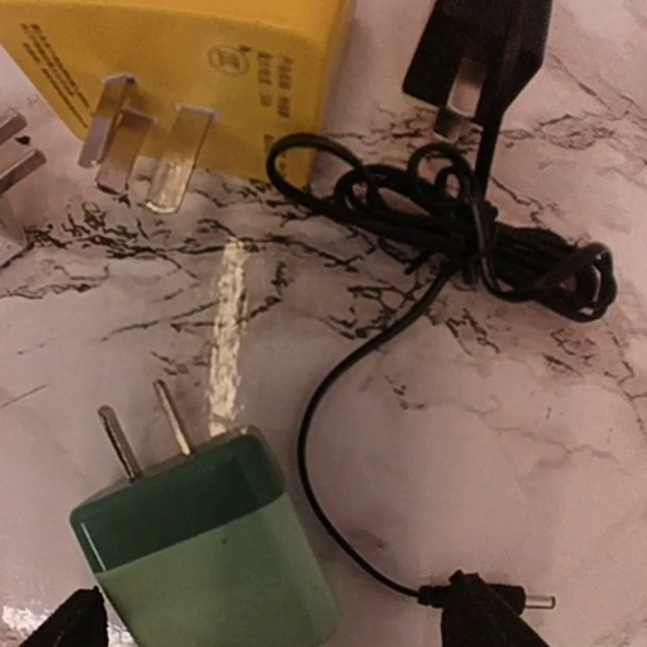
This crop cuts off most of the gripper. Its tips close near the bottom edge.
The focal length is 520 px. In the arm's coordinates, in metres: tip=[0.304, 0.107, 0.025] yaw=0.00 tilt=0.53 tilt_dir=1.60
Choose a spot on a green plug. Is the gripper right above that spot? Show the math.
Green plug: pixel (206, 561)
Where the gripper would land: (267, 617)
Gap right in the picture ≈ -0.011 m
Gap up in the picture ≈ 0.014 m
Picture right, in the arm's axes = (cos(yaw), sin(yaw)) = (cos(0.00), sin(0.00)) = (1.000, 0.000)
Picture up, in the arm's axes = (-sin(yaw), cos(yaw)) = (0.000, 1.000)
Move = gap right * picture right + gap up * picture up = -0.011 * (1.000, 0.000) + 0.014 * (0.000, 1.000) = (-0.011, 0.014) m
New position = tip + move = (0.304, 0.107) + (-0.011, 0.014) = (0.293, 0.121) m
Distance to move = sqrt((-0.011)^2 + 0.014^2) = 0.018 m
Lined up (within 0.02 m)? 0.018 < 0.02, so yes
